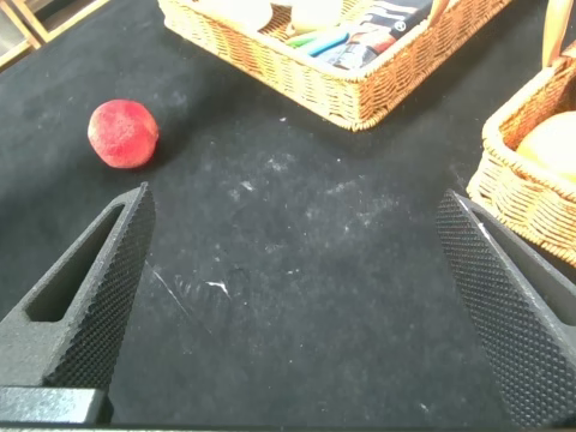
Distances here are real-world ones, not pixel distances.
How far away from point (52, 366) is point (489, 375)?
262 mm

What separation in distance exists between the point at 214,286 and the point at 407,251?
0.524 feet

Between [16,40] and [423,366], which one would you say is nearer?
[423,366]

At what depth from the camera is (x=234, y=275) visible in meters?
0.329

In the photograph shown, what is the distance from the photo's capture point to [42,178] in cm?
45.3

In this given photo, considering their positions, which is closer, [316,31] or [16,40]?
[316,31]

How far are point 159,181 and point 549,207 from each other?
0.341 meters

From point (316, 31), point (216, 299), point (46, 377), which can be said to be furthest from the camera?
point (316, 31)

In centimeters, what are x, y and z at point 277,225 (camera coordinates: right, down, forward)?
(-0.9, 0.8, 34.8)

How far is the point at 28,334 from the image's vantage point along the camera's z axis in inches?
2.90

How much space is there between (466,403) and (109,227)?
0.795 feet

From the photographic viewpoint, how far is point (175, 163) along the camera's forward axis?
0.417 meters

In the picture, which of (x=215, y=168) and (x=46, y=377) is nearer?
(x=46, y=377)

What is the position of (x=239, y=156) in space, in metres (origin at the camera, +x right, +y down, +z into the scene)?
(-0.051, -0.061, 0.403)

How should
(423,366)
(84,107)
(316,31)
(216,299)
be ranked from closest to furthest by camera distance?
(423,366) < (216,299) < (316,31) < (84,107)

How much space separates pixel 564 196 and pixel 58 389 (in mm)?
274

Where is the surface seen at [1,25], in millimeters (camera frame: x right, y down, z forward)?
(-1601, -1065, 2083)

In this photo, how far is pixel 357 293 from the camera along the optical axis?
0.300 meters

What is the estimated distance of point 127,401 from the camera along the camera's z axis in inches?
11.41

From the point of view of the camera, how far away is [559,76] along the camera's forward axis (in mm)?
296

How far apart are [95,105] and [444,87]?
1.411 feet

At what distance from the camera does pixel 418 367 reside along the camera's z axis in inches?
10.36

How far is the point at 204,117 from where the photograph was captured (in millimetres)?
448
